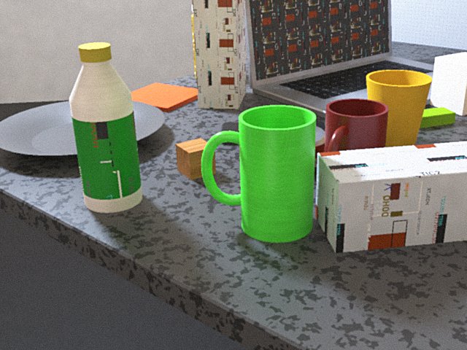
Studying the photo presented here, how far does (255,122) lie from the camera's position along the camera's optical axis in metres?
0.55

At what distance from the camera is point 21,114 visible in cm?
84.0

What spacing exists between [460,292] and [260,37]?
2.016 feet

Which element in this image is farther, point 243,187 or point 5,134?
point 5,134

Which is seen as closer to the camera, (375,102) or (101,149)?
(101,149)

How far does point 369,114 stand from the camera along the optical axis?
2.136 ft

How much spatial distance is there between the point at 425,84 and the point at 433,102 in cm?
21.1

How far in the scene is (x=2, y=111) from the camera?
348.3 centimetres

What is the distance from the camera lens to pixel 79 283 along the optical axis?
1.82m

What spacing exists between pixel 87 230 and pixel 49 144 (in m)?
0.25

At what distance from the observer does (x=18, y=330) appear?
161.9 centimetres

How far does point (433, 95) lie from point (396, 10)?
494mm

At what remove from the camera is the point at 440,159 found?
52.5 centimetres

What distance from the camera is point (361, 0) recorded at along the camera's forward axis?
3.524 feet

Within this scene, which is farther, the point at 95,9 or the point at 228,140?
the point at 95,9

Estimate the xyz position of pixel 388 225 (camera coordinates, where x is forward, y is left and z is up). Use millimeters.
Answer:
(510, -136, -45)

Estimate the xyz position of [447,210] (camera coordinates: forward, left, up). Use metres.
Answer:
(0.511, -0.189, -0.031)
